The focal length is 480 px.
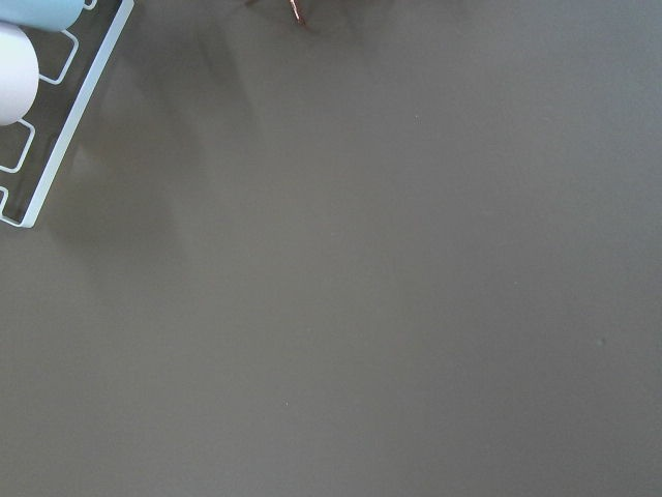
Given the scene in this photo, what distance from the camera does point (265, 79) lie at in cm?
41.6

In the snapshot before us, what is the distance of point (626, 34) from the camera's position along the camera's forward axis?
0.396 metres

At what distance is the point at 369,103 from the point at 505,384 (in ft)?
0.845

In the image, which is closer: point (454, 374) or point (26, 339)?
point (454, 374)

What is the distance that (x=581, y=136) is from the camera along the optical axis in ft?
1.293

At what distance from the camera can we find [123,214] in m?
0.419

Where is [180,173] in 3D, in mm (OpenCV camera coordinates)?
(-131, -67, 417)

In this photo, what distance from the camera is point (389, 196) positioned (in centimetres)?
40.3

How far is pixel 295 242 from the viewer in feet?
1.334

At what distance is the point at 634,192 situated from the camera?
1.275ft

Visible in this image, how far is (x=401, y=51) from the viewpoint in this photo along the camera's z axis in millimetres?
409

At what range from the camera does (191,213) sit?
1.359 ft

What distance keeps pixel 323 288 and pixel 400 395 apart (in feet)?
0.353

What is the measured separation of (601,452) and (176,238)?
389 mm

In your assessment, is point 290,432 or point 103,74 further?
point 103,74

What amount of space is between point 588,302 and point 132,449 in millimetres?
396

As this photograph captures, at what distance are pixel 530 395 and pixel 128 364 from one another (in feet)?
1.096

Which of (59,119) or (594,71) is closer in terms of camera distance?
(594,71)

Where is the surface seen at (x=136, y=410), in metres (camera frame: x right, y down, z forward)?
(-0.166, 0.135, 0.409)

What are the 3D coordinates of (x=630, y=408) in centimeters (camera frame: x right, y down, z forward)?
(23.7, 12.5, 38.0)

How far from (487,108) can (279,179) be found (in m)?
0.184
